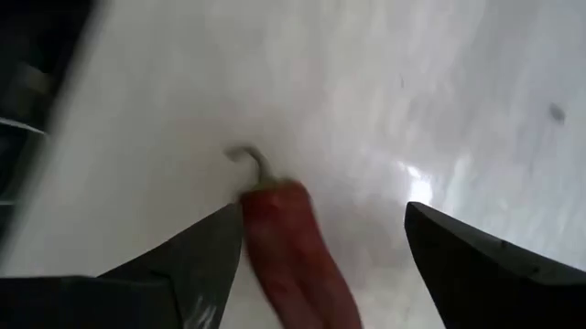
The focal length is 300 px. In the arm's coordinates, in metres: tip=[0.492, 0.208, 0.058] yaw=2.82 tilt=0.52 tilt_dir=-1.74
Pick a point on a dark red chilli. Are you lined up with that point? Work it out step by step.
Dark red chilli: pixel (290, 245)
Where the gripper would land: (324, 214)
Offset right in the image: about -0.015 m
Offset up in the image: about -0.012 m
Image right, in the arm's axes = (cos(yaw), sin(yaw)) = (cos(2.82), sin(2.82)) = (-0.949, 0.316)
Image up, in the arm's axes = (-sin(yaw), cos(yaw)) = (-0.316, -0.949)
Move = offset right * image right + offset up * image up = -0.015 * (-0.949, 0.316) + (-0.012) * (-0.316, -0.949) = (0.018, 0.007) m
New position = tip + move = (0.492, 0.208) + (0.018, 0.007) = (0.510, 0.215) m
Distance to move = sqrt(0.018^2 + 0.007^2) = 0.019 m
Lined up (within 0.02 m)? 0.019 < 0.02, so yes
